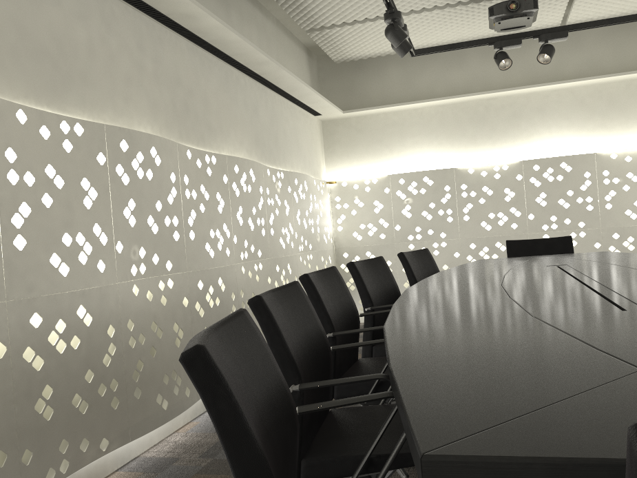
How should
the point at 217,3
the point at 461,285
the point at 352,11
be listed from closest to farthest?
the point at 461,285
the point at 217,3
the point at 352,11

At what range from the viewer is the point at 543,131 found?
18.1 ft

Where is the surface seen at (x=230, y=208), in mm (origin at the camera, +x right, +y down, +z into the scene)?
(-524, -182, 3628)

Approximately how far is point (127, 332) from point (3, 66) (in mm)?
1115

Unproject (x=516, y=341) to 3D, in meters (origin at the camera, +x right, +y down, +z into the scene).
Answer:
(0.37, 0.19, 1.15)

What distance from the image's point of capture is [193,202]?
10.5ft

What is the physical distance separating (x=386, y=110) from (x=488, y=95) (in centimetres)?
94

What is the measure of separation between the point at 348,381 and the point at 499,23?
11.9ft

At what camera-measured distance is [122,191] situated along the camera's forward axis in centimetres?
257

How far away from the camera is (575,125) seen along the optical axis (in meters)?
5.44

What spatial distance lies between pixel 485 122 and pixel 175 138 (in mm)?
3418

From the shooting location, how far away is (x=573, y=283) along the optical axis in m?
2.07

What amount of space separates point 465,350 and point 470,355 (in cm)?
5

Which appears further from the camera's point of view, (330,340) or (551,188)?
(551,188)

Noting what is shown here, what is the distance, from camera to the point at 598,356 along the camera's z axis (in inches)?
38.3

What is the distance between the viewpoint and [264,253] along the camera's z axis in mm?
4131

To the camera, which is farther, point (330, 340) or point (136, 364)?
point (136, 364)

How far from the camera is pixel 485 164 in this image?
18.2ft

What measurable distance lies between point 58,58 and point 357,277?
4.99 feet

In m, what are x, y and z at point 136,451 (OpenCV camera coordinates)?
(-0.78, 0.92, 2.63)

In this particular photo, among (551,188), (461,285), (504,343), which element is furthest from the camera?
(551,188)

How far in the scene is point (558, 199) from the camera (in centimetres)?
536

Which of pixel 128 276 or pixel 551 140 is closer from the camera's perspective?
pixel 128 276
